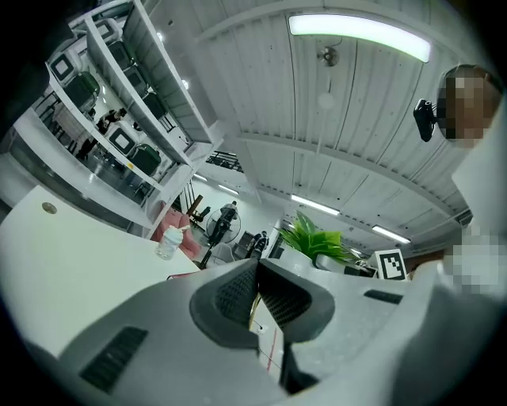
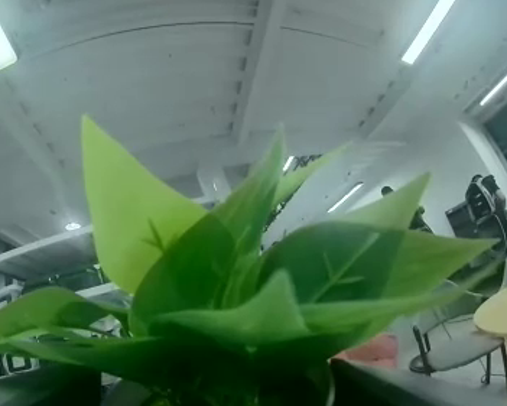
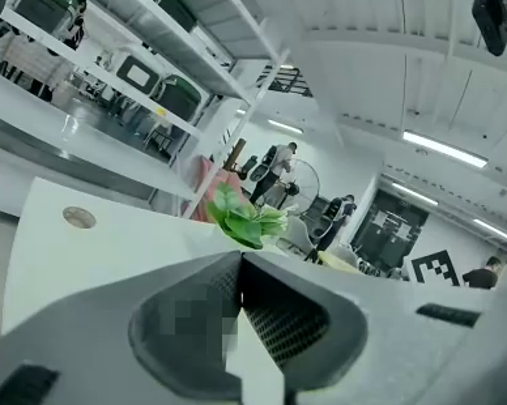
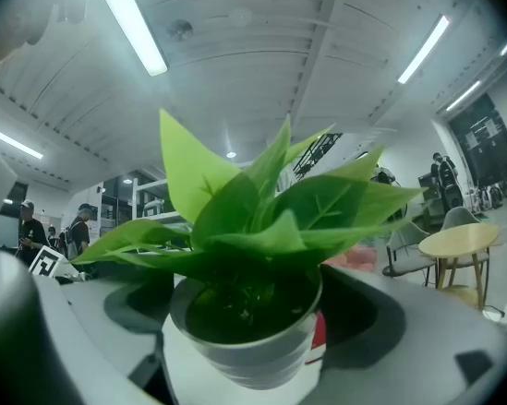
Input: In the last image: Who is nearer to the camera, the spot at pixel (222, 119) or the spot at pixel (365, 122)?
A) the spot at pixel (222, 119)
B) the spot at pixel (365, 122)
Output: A
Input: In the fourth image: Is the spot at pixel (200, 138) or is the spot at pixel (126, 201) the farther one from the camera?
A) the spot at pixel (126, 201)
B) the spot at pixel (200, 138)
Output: A
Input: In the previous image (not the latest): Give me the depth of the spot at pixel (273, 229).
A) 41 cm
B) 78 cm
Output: A
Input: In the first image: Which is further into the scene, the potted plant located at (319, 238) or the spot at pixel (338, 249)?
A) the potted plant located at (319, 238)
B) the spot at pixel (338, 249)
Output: A
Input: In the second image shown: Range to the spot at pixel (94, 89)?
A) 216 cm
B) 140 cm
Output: B
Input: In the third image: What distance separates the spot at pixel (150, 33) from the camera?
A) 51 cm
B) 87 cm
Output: B
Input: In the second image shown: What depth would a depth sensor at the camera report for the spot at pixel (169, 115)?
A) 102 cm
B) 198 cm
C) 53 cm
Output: B
